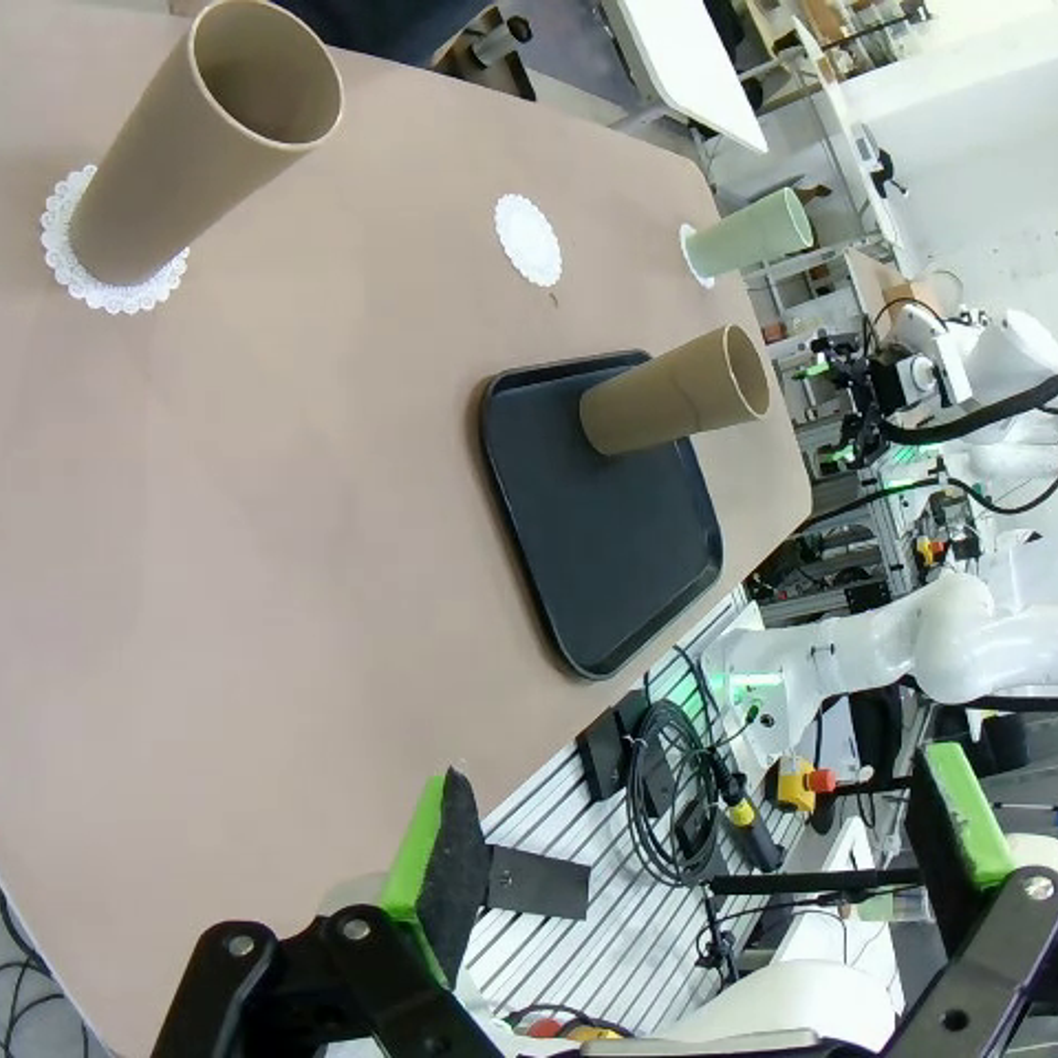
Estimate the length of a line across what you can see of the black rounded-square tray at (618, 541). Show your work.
Physical size ≈ 26.2 cm
Edge pixels: (559, 364), (650, 636)
Size in the image = √((650 − 559)² + (636 − 364)²) = 287 px
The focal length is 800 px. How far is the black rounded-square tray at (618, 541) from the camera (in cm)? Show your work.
Distance from the camera = focal length × physical size ÷ size in the image = 800 × 26.2 ÷ 287 = 73.0 cm
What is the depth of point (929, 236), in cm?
453.3
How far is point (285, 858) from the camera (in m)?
0.38
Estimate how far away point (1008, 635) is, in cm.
95.0
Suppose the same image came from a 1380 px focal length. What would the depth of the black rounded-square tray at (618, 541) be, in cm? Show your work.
Distance from the camera = focal length × physical size ÷ size in the image = 1380 × 26.2 ÷ 287 = 126.0 cm
